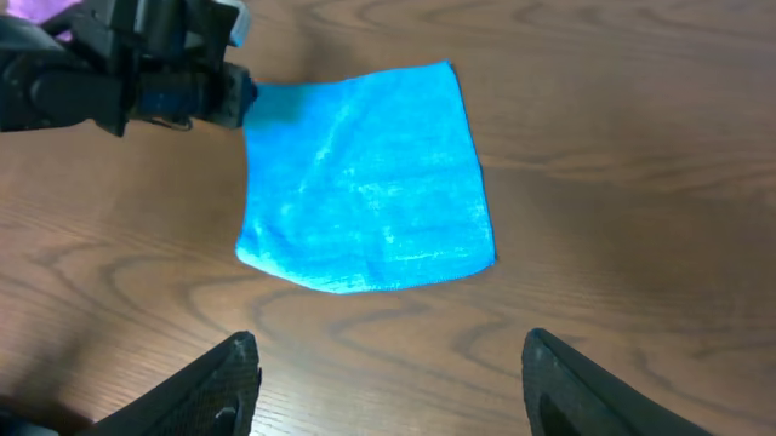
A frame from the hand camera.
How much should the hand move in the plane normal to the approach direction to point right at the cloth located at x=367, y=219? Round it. 2 cm left, 13 cm down
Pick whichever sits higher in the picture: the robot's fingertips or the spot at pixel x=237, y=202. the spot at pixel x=237, y=202
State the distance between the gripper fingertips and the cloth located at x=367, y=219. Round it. roughly 38 cm
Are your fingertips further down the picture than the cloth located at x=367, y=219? yes
